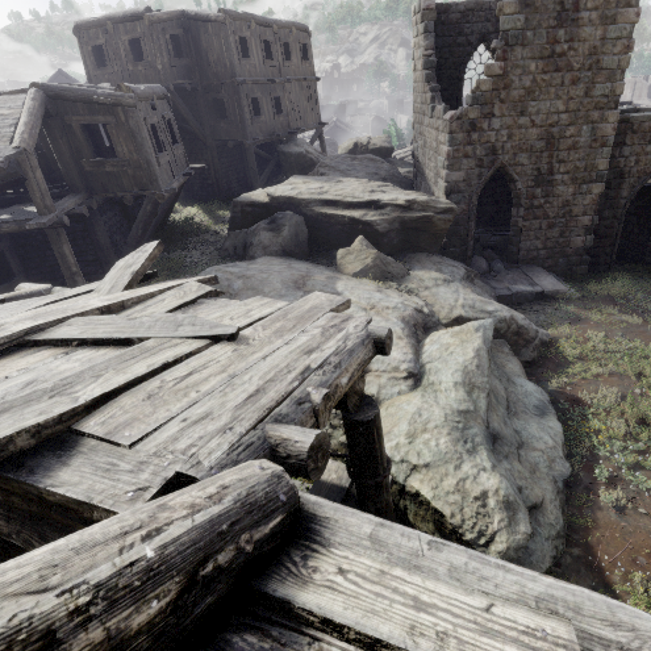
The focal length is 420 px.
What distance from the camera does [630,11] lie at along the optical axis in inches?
482

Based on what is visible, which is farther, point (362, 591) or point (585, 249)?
point (585, 249)

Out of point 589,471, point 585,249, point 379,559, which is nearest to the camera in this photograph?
point 379,559

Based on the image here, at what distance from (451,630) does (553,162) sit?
1687cm

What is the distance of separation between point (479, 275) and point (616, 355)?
5587 mm

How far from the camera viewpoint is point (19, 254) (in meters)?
13.7

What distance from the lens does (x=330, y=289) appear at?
10835 mm

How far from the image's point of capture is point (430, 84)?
16147 millimetres

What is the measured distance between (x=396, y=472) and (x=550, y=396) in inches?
221

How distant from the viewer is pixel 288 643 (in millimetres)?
1338

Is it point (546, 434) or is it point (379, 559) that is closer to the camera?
point (379, 559)

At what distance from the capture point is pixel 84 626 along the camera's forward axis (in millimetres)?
983

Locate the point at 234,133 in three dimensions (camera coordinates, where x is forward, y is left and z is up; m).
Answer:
(21.78, 4.66, 10.05)

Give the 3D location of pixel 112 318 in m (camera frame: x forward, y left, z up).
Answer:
(4.09, 1.99, 0.07)

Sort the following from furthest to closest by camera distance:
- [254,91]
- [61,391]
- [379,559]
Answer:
[254,91], [61,391], [379,559]

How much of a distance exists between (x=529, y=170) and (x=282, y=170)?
15.9 metres

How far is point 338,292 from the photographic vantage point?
35.1ft

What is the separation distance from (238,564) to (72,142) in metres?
14.5

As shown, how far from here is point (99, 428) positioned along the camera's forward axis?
2546 mm

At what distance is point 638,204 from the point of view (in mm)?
18561

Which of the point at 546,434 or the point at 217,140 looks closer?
the point at 546,434

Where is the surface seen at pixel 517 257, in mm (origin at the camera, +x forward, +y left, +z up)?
(16298, -7733, 2763)

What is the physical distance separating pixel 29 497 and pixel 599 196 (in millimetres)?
18473
